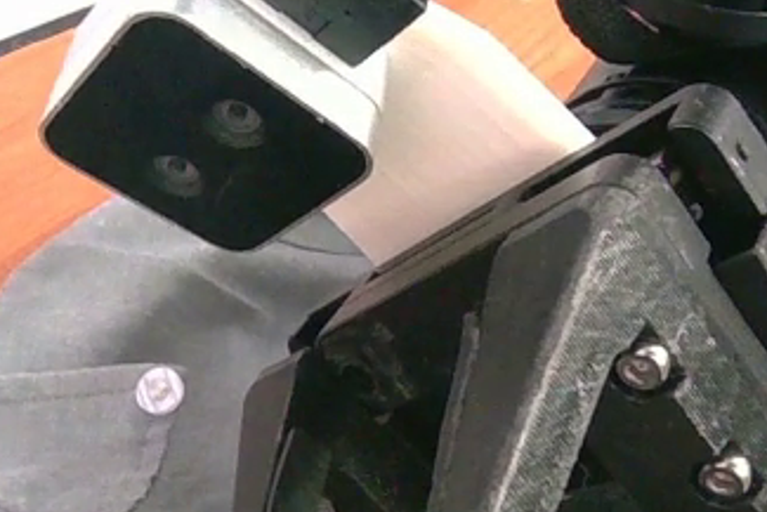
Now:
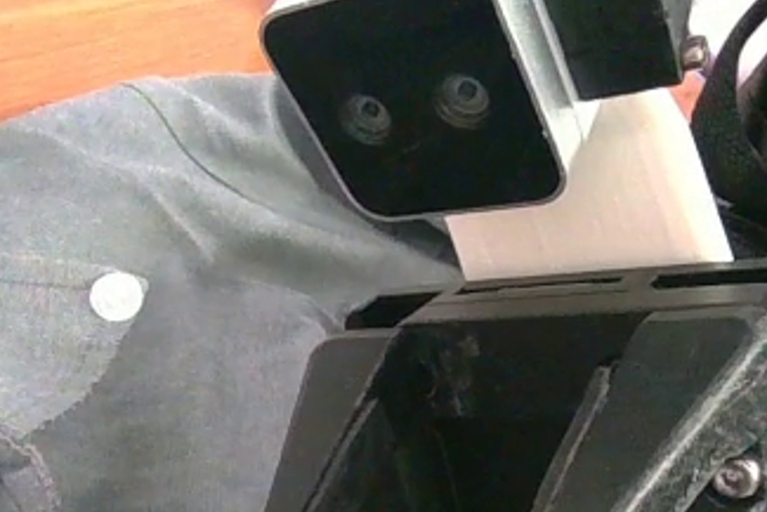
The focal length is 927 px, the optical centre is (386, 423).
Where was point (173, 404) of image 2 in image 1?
hidden
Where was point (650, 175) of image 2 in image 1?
moved
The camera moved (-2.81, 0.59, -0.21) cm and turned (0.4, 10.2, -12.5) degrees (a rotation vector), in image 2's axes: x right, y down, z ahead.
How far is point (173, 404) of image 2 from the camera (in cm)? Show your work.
Match in image 1: hidden, so can't triangulate
Estimated depth ≈ 26.3 cm
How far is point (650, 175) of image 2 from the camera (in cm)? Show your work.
Match in image 1: it moved, so can't triangulate
Estimated depth ≈ 15.2 cm
